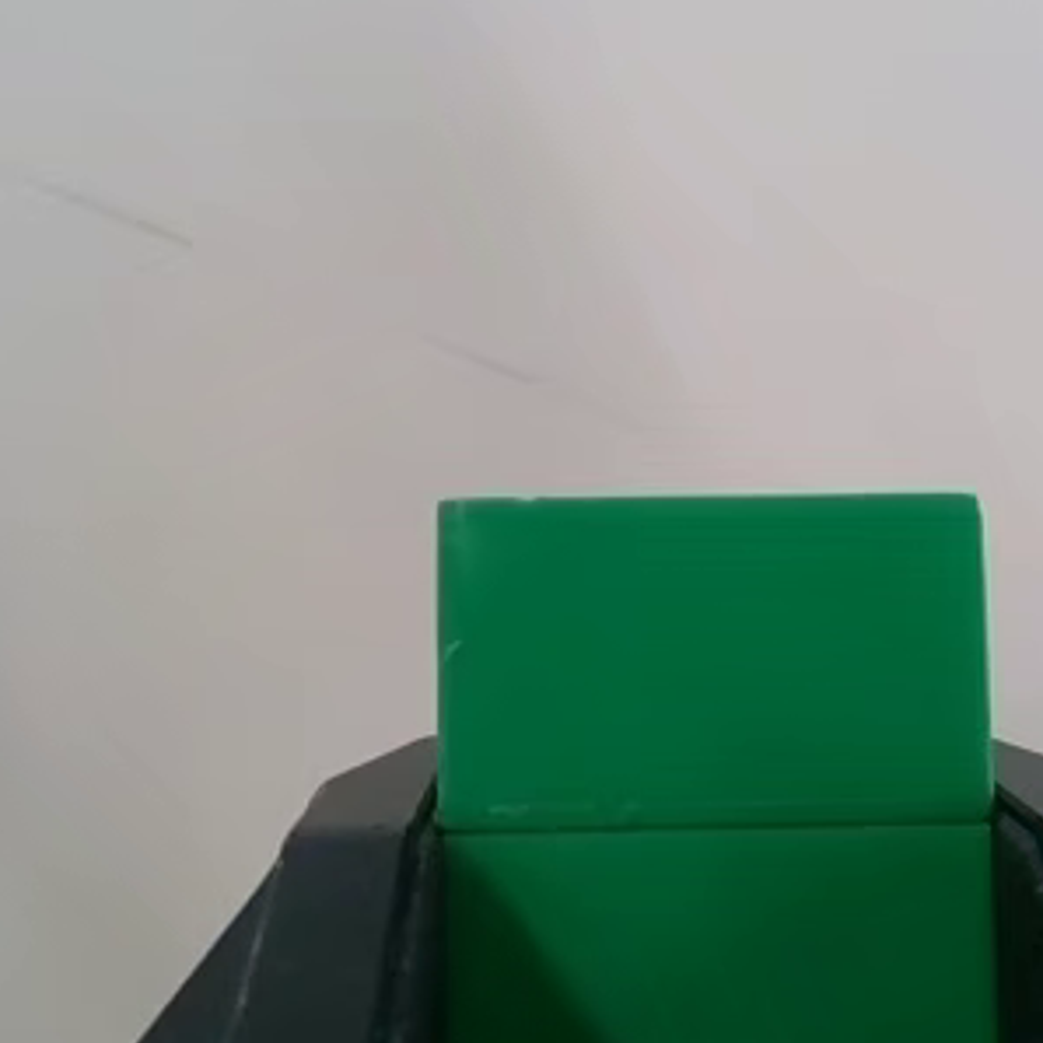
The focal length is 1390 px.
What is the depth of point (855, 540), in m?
0.081
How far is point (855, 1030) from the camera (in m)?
0.077
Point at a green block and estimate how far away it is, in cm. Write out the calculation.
Location: (652, 659)
Endpoints: (444, 665), (986, 658)
Size in the image = √((986 − 444)² + (665 − 658)²) = 542 px
Real size ≈ 3.2 cm
Depth = focal length × real size / size in the image = 1390 × 3.2 / 542 = 8.2 cm
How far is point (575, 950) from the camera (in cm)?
7.8
